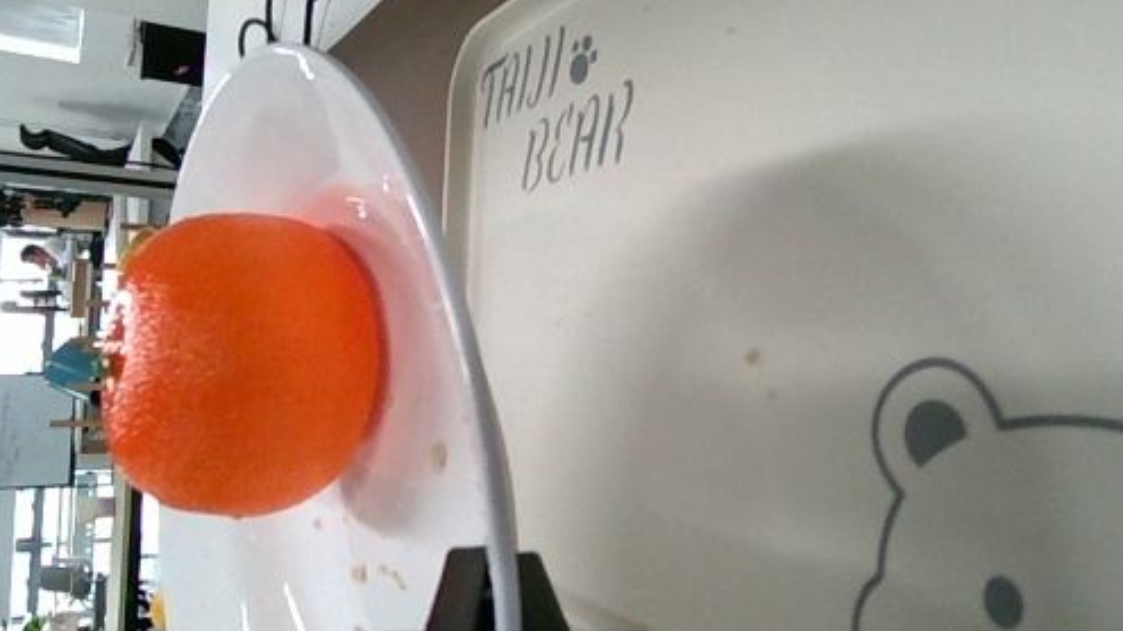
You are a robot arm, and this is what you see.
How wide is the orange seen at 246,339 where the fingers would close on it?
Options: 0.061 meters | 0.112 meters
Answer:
0.061 meters
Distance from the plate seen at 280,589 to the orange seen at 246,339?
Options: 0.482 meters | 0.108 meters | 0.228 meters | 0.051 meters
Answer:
0.108 meters
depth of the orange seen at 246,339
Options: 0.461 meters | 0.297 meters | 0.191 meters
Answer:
0.191 meters
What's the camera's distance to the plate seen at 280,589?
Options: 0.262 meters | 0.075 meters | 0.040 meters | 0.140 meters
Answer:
0.262 meters
